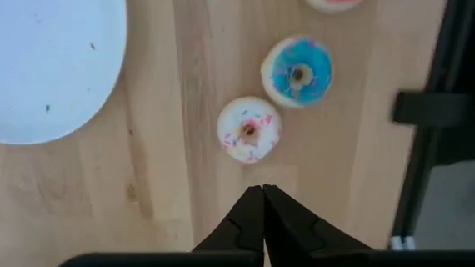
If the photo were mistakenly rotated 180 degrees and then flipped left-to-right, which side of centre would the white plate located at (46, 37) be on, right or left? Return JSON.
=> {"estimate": "left"}
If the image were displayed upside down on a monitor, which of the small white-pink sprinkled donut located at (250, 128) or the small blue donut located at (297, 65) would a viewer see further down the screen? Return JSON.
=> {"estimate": "the small blue donut"}
